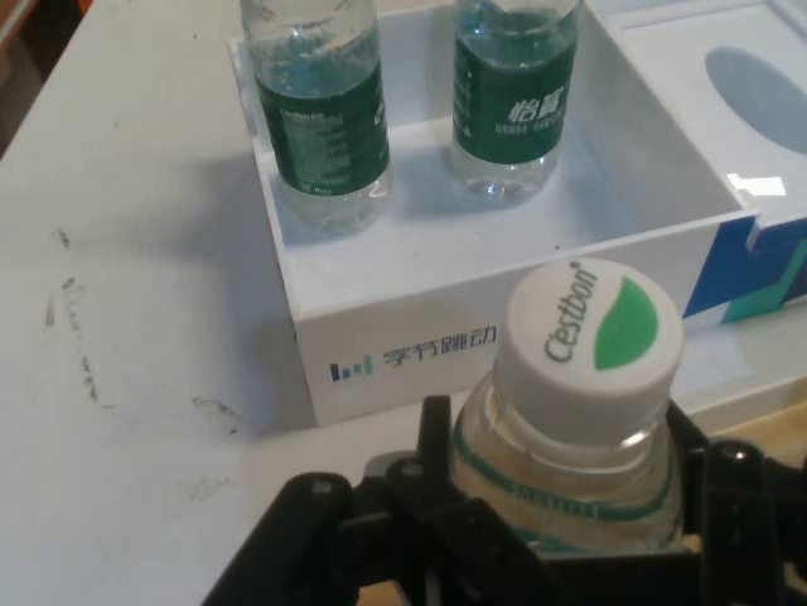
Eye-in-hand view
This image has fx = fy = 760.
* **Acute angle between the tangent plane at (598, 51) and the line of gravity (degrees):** 2
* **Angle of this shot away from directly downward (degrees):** 39
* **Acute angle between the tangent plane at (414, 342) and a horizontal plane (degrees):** 90
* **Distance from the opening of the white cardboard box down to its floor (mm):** 77
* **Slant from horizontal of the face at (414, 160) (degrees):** 1
